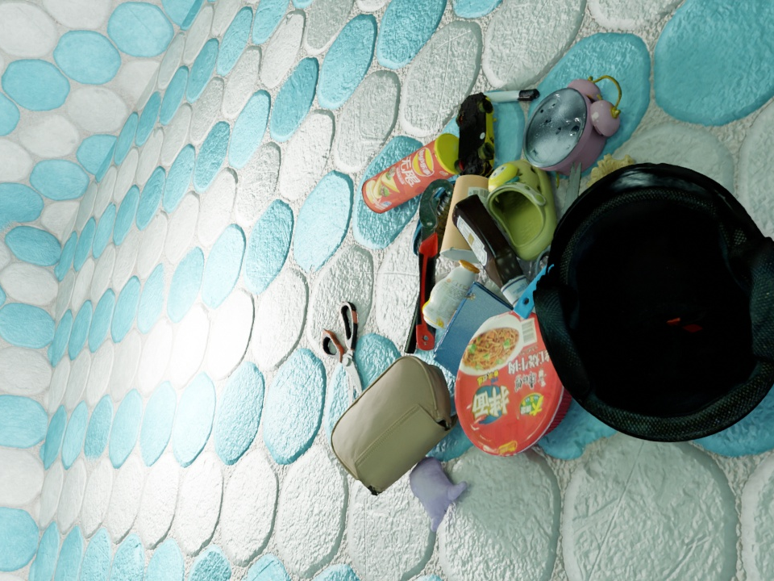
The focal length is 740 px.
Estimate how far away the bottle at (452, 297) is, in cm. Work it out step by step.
Edges: (468, 261), (428, 325)
Actual size parallel to the image plane ≈ 11.4 cm
Apparent size = sqrt((468 - 428)^2 + (325 - 261)^2) = 75 px
Distance from the camera = focal length * actual size / apparent size = 740 * 11.4 / 75 = 112.5 cm
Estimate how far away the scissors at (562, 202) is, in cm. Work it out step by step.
Edges: (552, 172), (536, 276)
Actual size parallel to the image plane ≈ 14.0 cm
Apparent size = sqrt((552 - 536)^2 + (276 - 172)^2) = 105 px
Distance from the camera = focal length * actual size / apparent size = 740 * 14.0 / 105 = 98.7 cm
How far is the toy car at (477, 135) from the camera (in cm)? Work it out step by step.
Edges: (474, 94), (476, 175)
Actual size parallel to the image plane ≈ 13.2 cm
Apparent size = sqrt((476 - 474)^2 + (175 - 94)^2) = 81 px
Distance from the camera = focal length * actual size / apparent size = 740 * 13.2 / 81 = 120.6 cm
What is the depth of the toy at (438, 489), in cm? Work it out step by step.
Edges: (467, 484), (431, 528)
Actual size parallel to the image plane ≈ 8.3 cm
Apparent size = sqrt((467 - 431)^2 + (528 - 484)^2) = 57 px
Distance from the camera = focal length * actual size / apparent size = 740 * 8.3 / 57 = 107.8 cm
